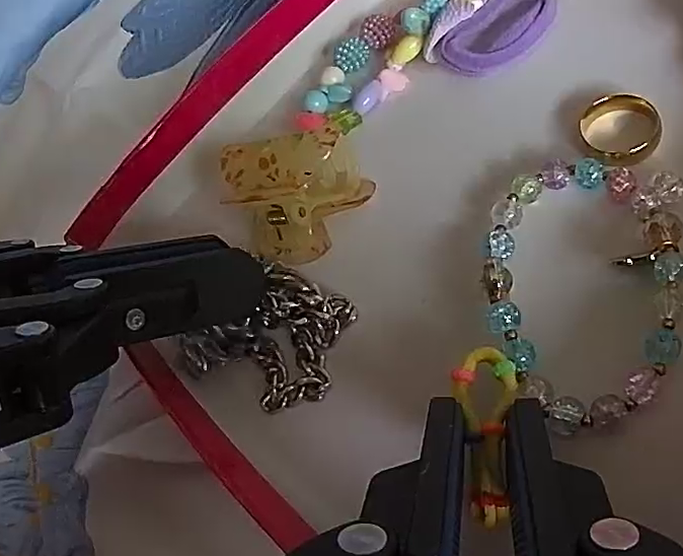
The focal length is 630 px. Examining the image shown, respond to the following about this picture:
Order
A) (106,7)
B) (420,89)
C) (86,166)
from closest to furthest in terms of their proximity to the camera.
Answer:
(420,89) → (86,166) → (106,7)

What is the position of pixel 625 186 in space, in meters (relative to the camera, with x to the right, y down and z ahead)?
(0.067, -0.022, 0.135)

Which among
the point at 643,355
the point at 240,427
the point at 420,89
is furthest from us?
the point at 420,89

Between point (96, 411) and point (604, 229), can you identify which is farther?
point (96, 411)

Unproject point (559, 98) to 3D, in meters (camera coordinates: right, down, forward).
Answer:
(0.060, -0.050, 0.162)

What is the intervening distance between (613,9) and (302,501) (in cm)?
16.8

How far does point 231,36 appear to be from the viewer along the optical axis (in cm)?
30.3

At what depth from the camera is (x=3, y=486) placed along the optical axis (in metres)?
0.199

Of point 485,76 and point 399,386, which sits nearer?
point 399,386

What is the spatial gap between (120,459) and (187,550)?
3.9 cm

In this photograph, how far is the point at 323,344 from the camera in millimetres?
155

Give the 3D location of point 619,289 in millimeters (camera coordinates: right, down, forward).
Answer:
(60, 3, 125)

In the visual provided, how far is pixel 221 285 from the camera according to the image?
0.152 metres

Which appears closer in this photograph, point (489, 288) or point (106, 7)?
point (489, 288)

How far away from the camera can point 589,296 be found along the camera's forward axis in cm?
12.8

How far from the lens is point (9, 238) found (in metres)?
0.306

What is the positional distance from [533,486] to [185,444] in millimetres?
102

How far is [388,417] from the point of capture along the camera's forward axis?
0.448 ft

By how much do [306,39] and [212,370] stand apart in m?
0.125

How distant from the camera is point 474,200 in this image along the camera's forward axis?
157 mm

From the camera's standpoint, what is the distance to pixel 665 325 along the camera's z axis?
0.115 m

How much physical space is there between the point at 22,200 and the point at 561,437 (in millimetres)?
311
